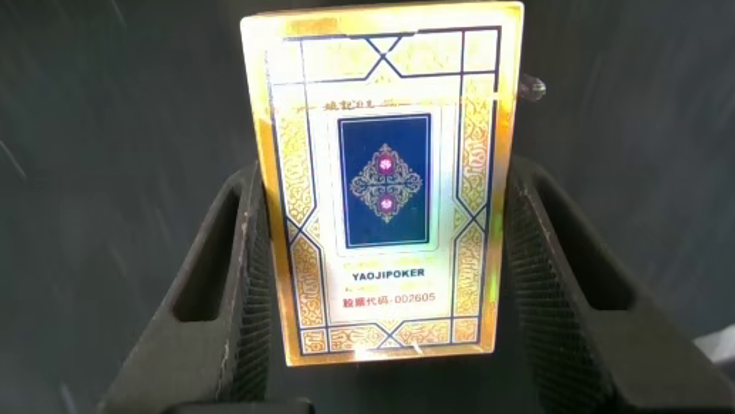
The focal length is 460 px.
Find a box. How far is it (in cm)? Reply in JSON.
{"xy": [384, 80], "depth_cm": 9.7}
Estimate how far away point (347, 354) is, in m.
0.126
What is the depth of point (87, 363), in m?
0.197
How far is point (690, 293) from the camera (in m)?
0.202
